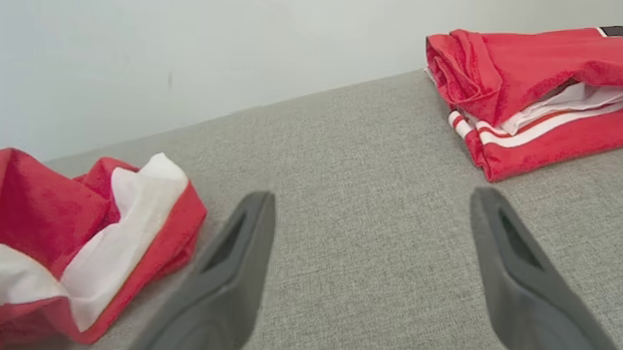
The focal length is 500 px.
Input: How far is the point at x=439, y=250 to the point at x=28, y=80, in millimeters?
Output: 556 mm
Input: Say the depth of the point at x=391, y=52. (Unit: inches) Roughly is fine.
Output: 23 in
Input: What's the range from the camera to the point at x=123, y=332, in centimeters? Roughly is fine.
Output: 24 cm
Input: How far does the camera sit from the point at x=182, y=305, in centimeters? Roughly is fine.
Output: 8 cm
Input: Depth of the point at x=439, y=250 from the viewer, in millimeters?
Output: 228 mm
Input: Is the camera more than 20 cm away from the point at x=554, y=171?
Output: yes
